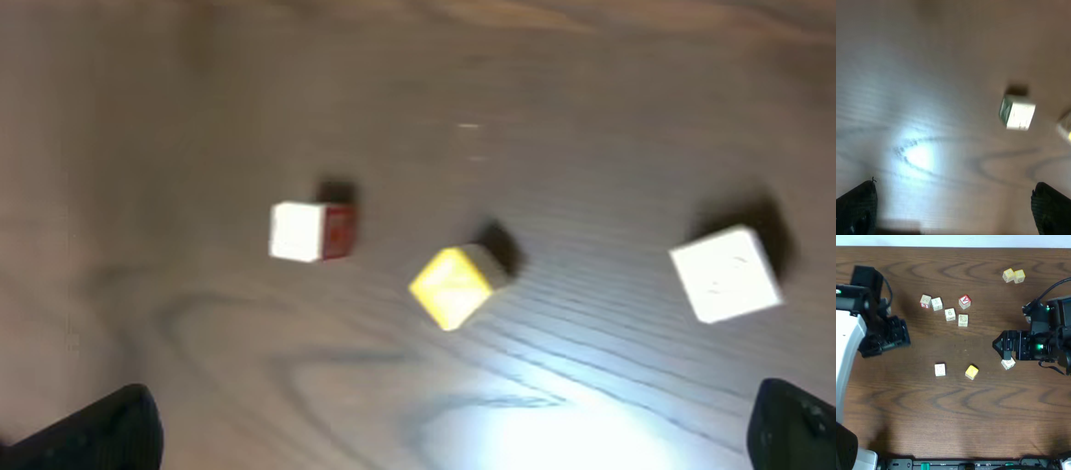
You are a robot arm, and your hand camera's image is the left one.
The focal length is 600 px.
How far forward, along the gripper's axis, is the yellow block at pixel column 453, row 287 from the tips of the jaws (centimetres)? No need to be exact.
17
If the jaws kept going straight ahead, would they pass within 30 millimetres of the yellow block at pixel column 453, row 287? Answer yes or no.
no
